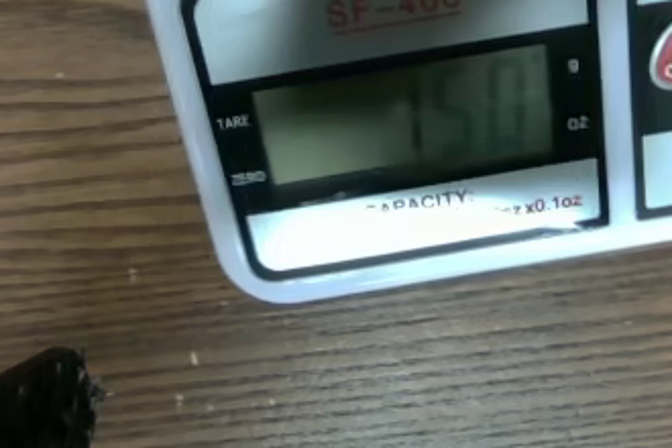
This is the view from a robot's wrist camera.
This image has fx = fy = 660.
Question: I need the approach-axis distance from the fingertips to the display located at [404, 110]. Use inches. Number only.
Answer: 1.4

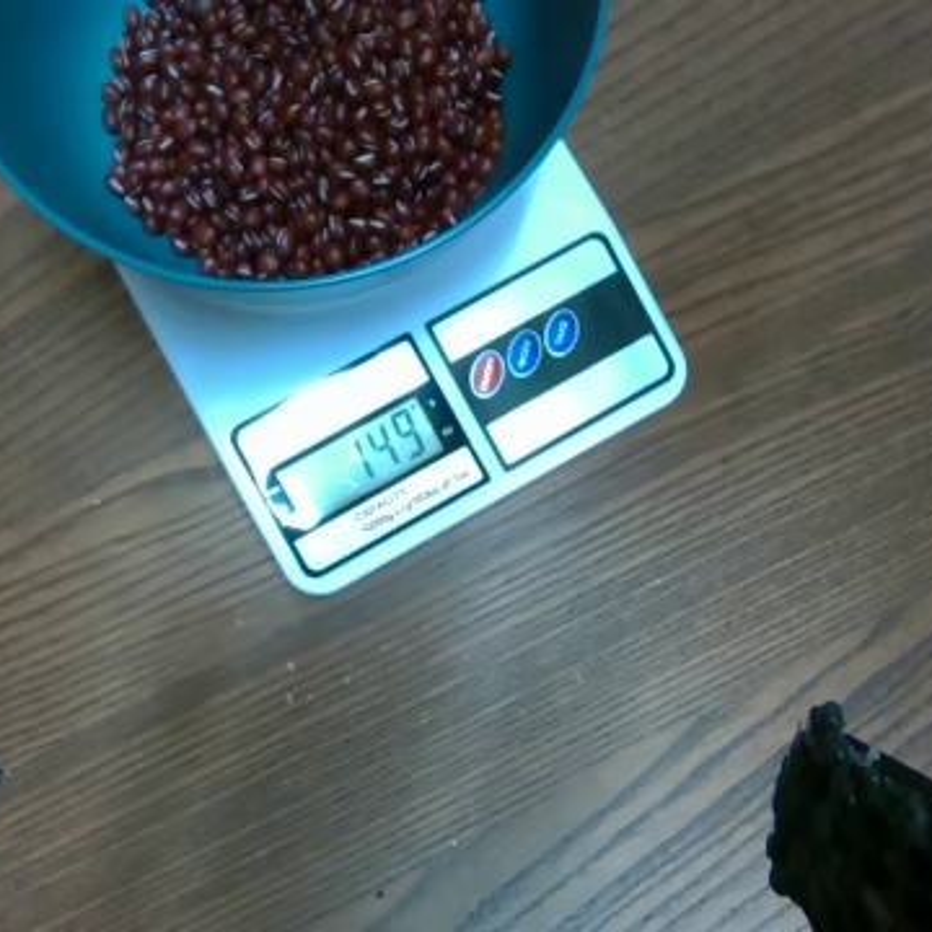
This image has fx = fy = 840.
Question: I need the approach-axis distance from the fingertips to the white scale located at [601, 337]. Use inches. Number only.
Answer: 7.9

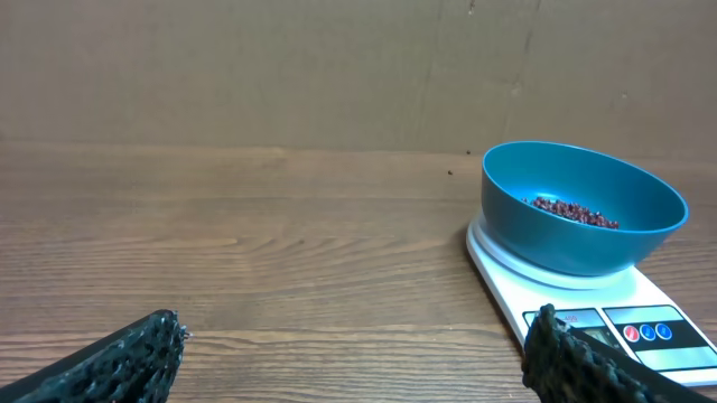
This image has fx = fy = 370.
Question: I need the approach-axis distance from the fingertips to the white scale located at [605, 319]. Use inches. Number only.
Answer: 6.0

